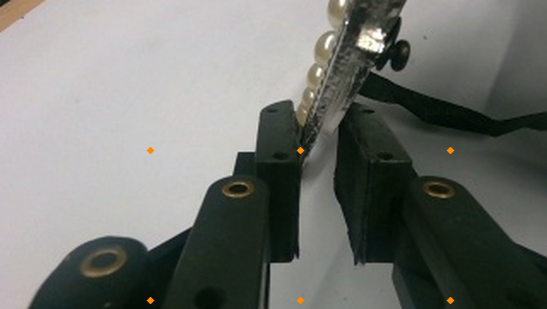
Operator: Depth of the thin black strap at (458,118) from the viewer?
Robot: The thin black strap at (458,118) appears at a camera distance of 0.152 m.
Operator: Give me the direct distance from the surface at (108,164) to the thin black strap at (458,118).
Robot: Straight-line distance, the surface at (108,164) to the thin black strap at (458,118): 0.161 m.
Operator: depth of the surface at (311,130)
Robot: The surface at (311,130) appears at a camera distance of 0.099 m.
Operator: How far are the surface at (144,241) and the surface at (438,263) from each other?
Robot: The actual distance between the surface at (144,241) and the surface at (438,263) is close to 0.121 m.
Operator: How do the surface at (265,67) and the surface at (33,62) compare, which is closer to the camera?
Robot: When the surface at (265,67) and the surface at (33,62) are compared by distance to the camera, the closer is the surface at (265,67).
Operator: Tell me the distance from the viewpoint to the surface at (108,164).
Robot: Seen from the camera, the surface at (108,164) lies at a depth of 0.182 m.
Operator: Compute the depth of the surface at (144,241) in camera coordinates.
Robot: Relative to the camera, the surface at (144,241) sits at a depth of 0.152 m.
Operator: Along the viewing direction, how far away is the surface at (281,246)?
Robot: In this image, the depth of the surface at (281,246) is roughly 0.088 m.
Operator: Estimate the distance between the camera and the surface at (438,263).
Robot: The depth at the surface at (438,263) is 0.063 m.
